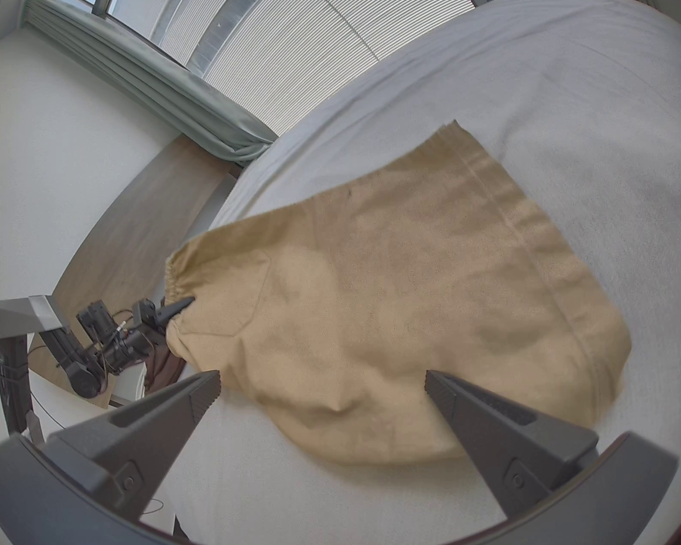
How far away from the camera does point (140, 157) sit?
0.82 m

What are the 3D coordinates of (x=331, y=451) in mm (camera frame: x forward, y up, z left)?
(111, -107, 3)

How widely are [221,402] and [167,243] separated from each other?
95.8 centimetres

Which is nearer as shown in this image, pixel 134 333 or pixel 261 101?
pixel 134 333

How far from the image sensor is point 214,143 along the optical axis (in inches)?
40.51

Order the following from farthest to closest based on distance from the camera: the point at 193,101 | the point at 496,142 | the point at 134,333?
the point at 193,101 → the point at 134,333 → the point at 496,142

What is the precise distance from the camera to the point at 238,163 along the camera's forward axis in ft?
4.05

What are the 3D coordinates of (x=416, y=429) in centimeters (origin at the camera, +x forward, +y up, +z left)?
(8.9, -7.3, -3.6)

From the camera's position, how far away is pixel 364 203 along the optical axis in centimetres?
21.6

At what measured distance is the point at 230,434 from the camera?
0.20 meters

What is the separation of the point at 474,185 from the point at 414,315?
108 mm

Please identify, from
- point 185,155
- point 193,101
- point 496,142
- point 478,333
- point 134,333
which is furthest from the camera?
point 185,155

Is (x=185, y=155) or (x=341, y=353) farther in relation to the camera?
(x=185, y=155)

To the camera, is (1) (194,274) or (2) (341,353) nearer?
(2) (341,353)

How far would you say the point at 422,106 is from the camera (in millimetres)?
269

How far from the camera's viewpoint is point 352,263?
19.3 cm

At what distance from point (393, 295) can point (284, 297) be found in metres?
0.11

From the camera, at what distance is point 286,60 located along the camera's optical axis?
0.81 metres

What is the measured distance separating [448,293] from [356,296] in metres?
0.07

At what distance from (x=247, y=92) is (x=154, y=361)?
1337 mm

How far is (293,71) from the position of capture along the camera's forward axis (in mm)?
863

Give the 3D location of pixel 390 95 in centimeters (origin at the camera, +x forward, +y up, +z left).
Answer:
(36.7, 35.5, -10.8)

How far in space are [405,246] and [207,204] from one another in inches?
48.88
